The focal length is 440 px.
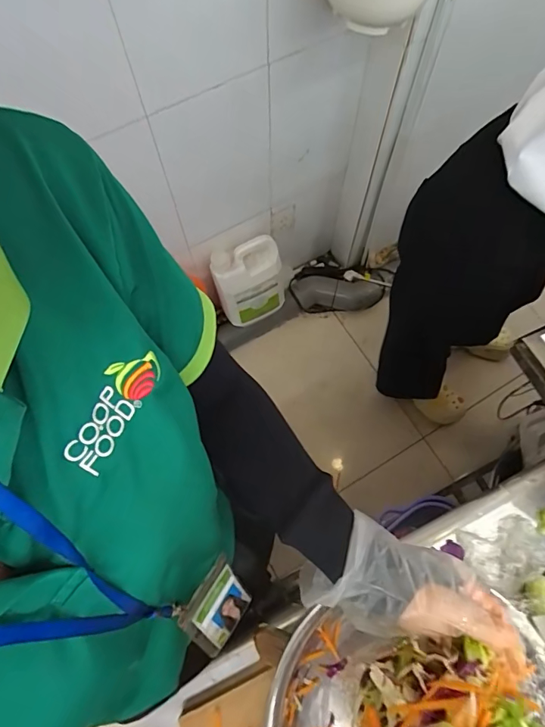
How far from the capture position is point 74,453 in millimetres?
233

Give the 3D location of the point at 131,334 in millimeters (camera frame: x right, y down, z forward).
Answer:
(-82, -17, 255)

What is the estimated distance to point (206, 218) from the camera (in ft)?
3.872

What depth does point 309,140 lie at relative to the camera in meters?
1.087

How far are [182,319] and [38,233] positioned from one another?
0.123 meters

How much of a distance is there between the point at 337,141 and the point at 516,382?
2.991 ft

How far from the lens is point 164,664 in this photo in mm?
347

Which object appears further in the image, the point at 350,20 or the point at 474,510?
the point at 350,20

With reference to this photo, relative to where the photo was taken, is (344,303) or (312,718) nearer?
(312,718)

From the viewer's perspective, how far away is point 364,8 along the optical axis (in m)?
0.697

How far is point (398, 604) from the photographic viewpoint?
31.6 centimetres

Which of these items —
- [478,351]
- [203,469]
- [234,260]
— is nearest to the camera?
[203,469]

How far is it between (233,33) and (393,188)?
72.0cm

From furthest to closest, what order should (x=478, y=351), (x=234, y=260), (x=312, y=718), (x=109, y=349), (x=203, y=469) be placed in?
1. (x=478, y=351)
2. (x=234, y=260)
3. (x=312, y=718)
4. (x=203, y=469)
5. (x=109, y=349)

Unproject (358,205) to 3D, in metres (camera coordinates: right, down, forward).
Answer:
(0.280, -0.515, 1.423)

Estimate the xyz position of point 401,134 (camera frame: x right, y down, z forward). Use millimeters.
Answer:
(348, -617, 1175)

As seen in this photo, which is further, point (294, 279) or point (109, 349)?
point (294, 279)

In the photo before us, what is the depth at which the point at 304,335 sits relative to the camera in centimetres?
155.0

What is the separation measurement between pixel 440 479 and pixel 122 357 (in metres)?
1.266

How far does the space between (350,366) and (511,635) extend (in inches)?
47.34

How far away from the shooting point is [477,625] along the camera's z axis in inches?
12.44

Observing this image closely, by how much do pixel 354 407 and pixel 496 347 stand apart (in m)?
0.511

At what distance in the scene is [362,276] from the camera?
1.518 m
